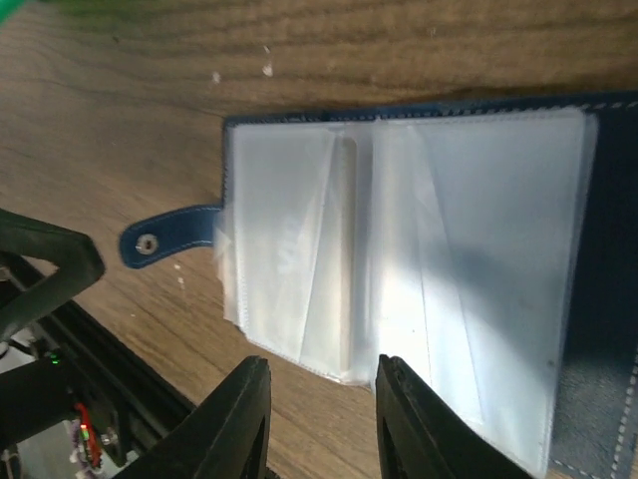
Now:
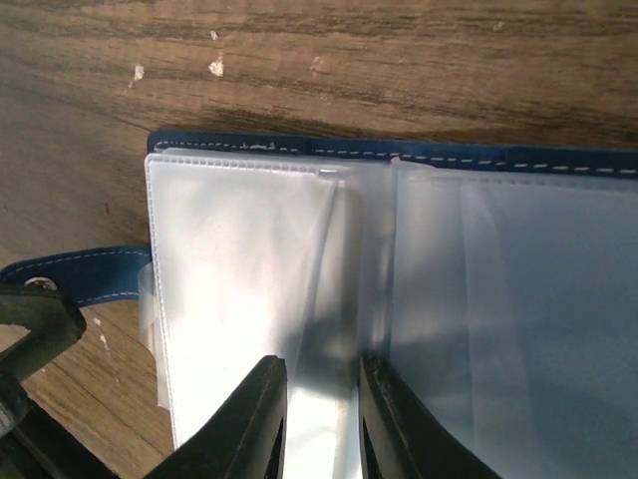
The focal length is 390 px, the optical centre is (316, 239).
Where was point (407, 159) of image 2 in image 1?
[384, 117]
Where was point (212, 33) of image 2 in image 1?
[266, 48]
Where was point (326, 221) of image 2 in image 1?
[333, 159]
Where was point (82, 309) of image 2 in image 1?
[166, 258]
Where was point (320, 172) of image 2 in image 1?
[328, 128]
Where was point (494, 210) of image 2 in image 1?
[429, 140]
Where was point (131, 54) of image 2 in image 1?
[212, 66]
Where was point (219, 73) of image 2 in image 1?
[269, 74]
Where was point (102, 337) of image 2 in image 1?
[180, 279]
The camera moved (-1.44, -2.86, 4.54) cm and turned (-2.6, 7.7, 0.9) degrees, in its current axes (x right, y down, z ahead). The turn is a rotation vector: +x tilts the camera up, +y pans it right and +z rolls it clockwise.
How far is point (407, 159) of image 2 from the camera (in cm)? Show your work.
Same point in image 1: (384, 117)
Lens distortion: small
Without the rotation = (384, 117) rotated by (2.6, -7.7, -0.9) degrees = (329, 98)
Parallax in x = 329 - 407 = -78 px
Pixels from centre = 329 - 316 = 13 px
Depth = (focal length * move right - pixels from centre * move ahead) / parallax = (390 * (-1.44) - 13 * 4.54) / (-78) = (-561.6 - 59.02) / (-78) = -620.62 / (-78) = 8.0 cm
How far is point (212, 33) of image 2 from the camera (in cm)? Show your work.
Same point in image 1: (266, 48)
Lens distortion: small
Without the rotation = (266, 48) rotated by (2.6, -7.7, -0.9) degrees = (206, 21)
Parallax in y = 21 - 33 = -12 px
Pixels from centre = 21 - 239 = -218 px
Depth = (focal length * move down - pixels from centre * move ahead) / parallax = (390 * (-2.86) - (-218) * 4.54) / (-12) = (-1115.4 - (-989.72)) / (-12) = -125.68 / (-12) = 10.5 cm
